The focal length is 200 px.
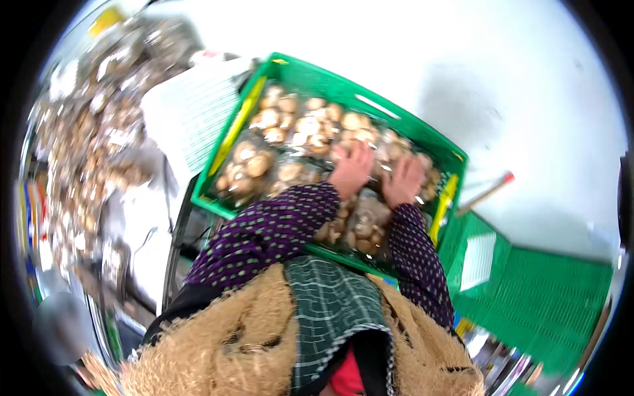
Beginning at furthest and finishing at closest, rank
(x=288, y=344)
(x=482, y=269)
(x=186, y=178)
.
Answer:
(x=482, y=269) → (x=186, y=178) → (x=288, y=344)

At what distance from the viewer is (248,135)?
0.449 m

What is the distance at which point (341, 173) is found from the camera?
44.1 cm

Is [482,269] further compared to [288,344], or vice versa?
[482,269]

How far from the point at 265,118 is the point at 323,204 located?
26.3 cm

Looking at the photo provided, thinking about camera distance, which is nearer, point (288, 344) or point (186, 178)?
point (288, 344)

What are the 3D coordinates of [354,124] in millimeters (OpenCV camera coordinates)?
(79, -205, 493)

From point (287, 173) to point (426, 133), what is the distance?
0.389m

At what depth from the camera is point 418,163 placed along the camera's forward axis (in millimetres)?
510

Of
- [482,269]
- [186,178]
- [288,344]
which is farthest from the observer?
[482,269]

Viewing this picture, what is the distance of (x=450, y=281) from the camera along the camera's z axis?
0.785 metres

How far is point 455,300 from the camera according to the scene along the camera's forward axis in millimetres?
1185

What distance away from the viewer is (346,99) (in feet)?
1.588

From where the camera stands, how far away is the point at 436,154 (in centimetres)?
52.4

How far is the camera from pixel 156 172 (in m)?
0.432

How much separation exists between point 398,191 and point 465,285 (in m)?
1.520

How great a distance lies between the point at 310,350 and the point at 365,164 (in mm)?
401

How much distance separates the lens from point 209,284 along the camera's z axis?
17.9 centimetres

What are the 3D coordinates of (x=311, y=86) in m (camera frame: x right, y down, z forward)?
(-0.036, -0.330, 0.504)

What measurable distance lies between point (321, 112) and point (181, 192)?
0.422 meters

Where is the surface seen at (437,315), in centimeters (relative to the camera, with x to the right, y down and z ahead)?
(18.2, 18.1, 25.2)

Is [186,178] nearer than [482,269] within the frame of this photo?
Yes

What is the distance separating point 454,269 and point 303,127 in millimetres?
909
